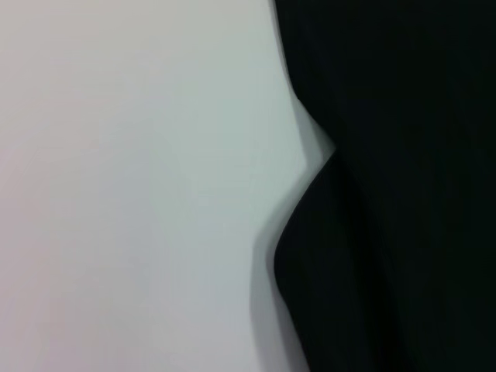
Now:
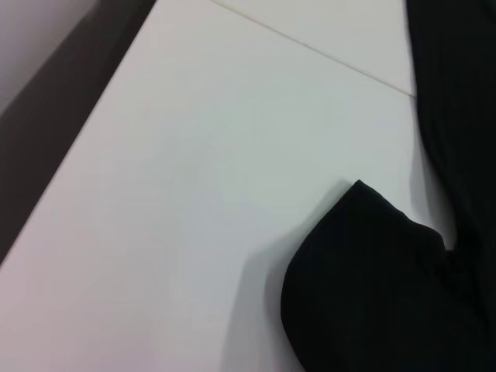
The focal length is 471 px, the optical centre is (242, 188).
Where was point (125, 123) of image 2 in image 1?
out of view
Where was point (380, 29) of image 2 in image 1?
out of view
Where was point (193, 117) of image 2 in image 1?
out of view
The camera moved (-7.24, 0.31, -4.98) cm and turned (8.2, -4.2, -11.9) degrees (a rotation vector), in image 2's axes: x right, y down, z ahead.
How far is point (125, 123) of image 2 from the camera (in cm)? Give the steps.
Same point in image 1: out of view, so can't triangulate
Depth ≈ 26.2 cm
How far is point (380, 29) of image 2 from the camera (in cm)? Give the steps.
Same point in image 1: out of view, so can't triangulate
Depth ≈ 43.8 cm
